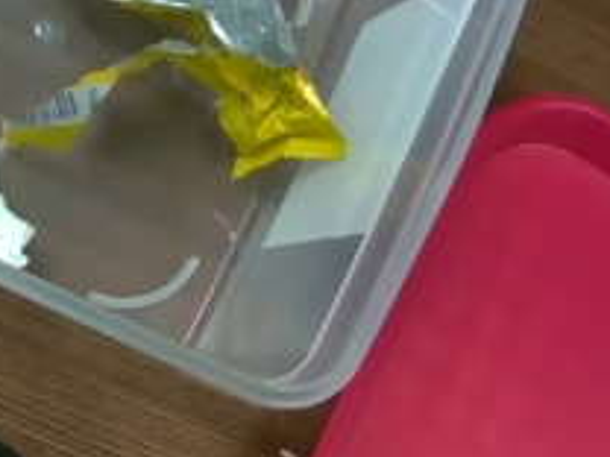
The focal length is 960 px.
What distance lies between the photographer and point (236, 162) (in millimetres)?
316

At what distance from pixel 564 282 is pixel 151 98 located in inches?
6.41

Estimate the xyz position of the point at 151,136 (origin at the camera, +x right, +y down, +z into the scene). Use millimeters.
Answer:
(-51, -30, 311)

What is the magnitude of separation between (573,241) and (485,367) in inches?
2.30

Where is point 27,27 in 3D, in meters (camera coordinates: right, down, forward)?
(-0.088, -0.064, 0.299)

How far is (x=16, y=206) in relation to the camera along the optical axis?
11.41 inches

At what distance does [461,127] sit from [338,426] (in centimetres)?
11.9

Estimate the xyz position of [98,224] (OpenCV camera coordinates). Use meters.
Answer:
(-0.066, -0.002, 0.300)

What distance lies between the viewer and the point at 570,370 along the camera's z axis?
14.15 inches

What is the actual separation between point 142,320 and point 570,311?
0.518 ft

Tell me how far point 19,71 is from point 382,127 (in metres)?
0.116

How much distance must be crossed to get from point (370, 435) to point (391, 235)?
4.56 inches

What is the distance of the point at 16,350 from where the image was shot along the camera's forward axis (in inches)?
11.19

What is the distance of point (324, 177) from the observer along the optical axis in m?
0.285

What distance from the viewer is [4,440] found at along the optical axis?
278mm

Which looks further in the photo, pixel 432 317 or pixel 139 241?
pixel 432 317

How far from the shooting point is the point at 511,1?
0.253 m

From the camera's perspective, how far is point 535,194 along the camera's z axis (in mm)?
363

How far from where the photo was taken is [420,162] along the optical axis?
24.0 centimetres

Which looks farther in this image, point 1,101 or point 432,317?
point 432,317
